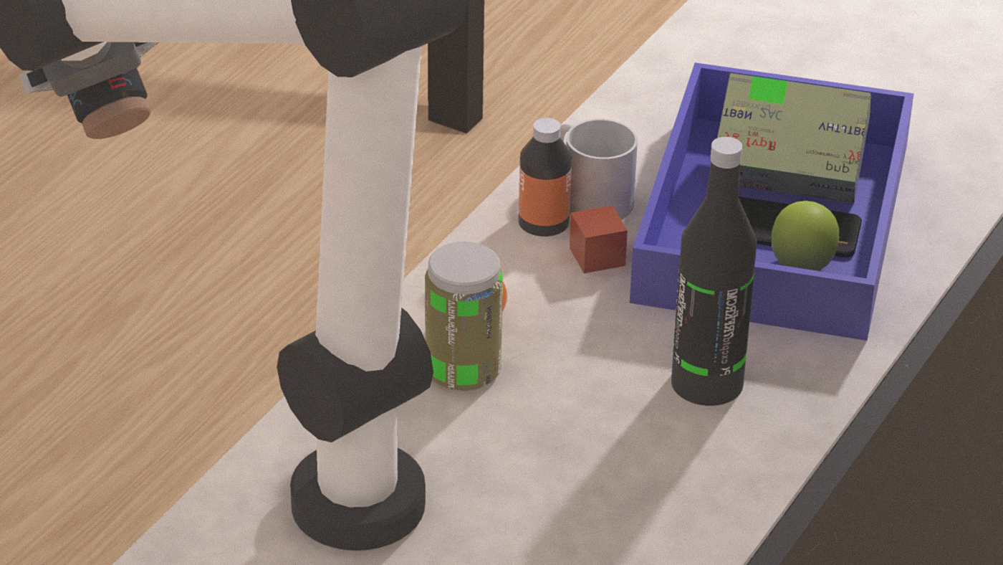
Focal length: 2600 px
Question: The surface at <857, 244> vs the surface at <322, 404>, which is nearer the lens?
Answer: The surface at <322, 404>.

Question: What's the depth to the surface at <643, 33>?
Answer: ~4.80m.

Question: Using depth, how far is the mug near <602, 165> from the box near <797, 135>?
Answer: ~0.23m.

Question: Camera distance of the surface at <521, 563>?
Answer: ~2.51m.

